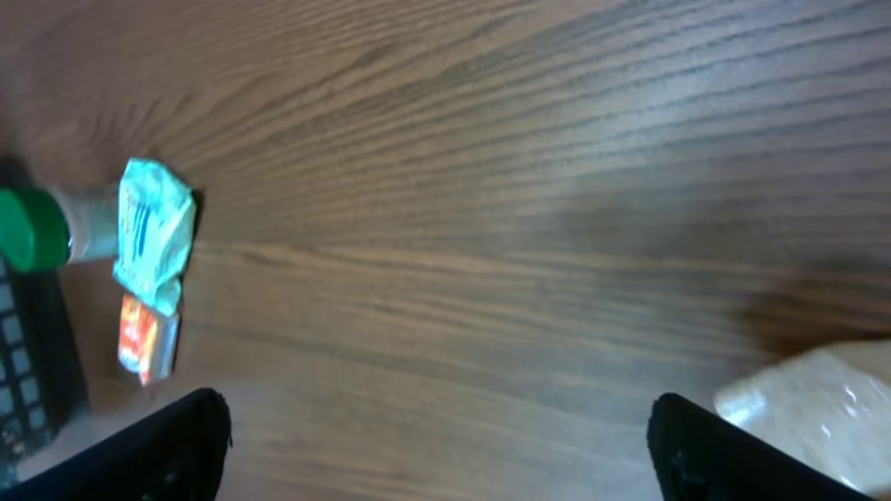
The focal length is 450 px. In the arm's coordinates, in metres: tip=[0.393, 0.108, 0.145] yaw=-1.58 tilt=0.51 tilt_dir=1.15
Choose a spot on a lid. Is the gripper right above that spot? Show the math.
Lid: at (32, 217)
Going straight down, the gripper lands at: (582, 258)
Offset right in the picture ≈ -0.389 m
Offset up in the picture ≈ -0.001 m
Picture right, in the arm's axes = (cos(yaw), sin(yaw)) = (cos(-1.58), sin(-1.58)) = (-0.009, -1.000)
Picture up, in the arm's axes = (-sin(yaw), cos(yaw)) = (1.000, -0.009)
Move = offset right · picture right + offset up · picture up = -0.389 · (-0.009, -1.000) + (-0.001) · (1.000, -0.009) = (0.003, 0.389) m
Goal = tip + move = (0.393, 0.108) + (0.003, 0.389) = (0.396, 0.497) m
Length of the move = √(0.003² + 0.389²) = 0.389 m
Lined up (within 0.02 m)? 0.389 ≥ 0.02, so no
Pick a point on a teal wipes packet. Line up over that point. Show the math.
Teal wipes packet: at (156, 203)
Going straight down, the gripper lands at: (582, 258)
Offset right in the picture ≈ -0.324 m
Offset up in the picture ≈ 0.008 m
Picture right, in the arm's axes = (cos(yaw), sin(yaw)) = (cos(-1.58), sin(-1.58)) = (-0.009, -1.000)
Picture up, in the arm's axes = (-sin(yaw), cos(yaw)) = (1.000, -0.009)
Move = offset right · picture right + offset up · picture up = -0.324 · (-0.009, -1.000) + 0.008 · (1.000, -0.009) = (0.011, 0.324) m
Goal = tip + move = (0.393, 0.108) + (0.011, 0.324) = (0.404, 0.432) m
Length of the move = √(0.011² + 0.324²) = 0.324 m
Lined up before the move (within 0.02 m)? 0.324 ≥ 0.02, so no
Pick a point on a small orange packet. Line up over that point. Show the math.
Small orange packet: at (146, 338)
Going straight down, the gripper lands at: (582, 258)
Offset right in the picture ≈ -0.368 m
Offset up in the picture ≈ -0.116 m
Picture right, in the arm's axes = (cos(yaw), sin(yaw)) = (cos(-1.58), sin(-1.58)) = (-0.009, -1.000)
Picture up, in the arm's axes = (-sin(yaw), cos(yaw)) = (1.000, -0.009)
Move = offset right · picture right + offset up · picture up = -0.368 · (-0.009, -1.000) + (-0.116) · (1.000, -0.009) = (-0.113, 0.369) m
Goal = tip + move = (0.393, 0.108) + (-0.113, 0.369) = (0.280, 0.477) m
Length of the move = √((-0.113)² + 0.369²) = 0.386 m
Lined up before the move (within 0.02 m)? 0.386 ≥ 0.02, so no
